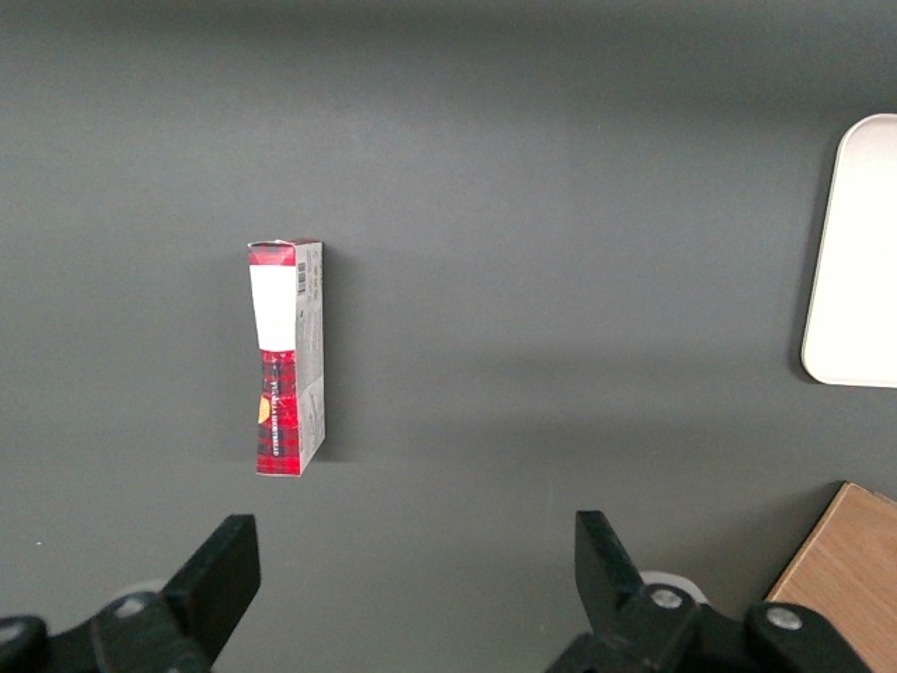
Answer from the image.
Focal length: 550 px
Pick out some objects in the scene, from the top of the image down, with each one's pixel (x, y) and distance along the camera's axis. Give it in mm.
- red and white box: [286, 275]; 426 mm
- white tray: [851, 332]; 537 mm
- brown wooden block: [845, 569]; 532 mm

